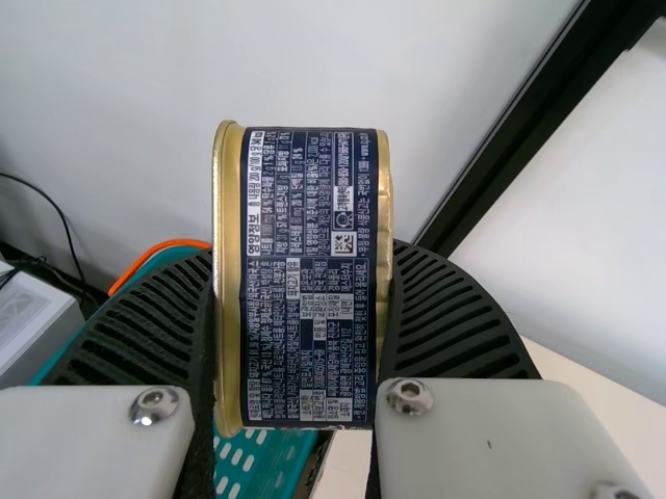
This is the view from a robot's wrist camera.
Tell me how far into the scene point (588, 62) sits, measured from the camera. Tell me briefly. Maybe 0.302 m.
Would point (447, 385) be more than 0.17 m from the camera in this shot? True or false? False.
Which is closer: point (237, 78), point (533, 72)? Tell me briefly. The closer one is point (533, 72).
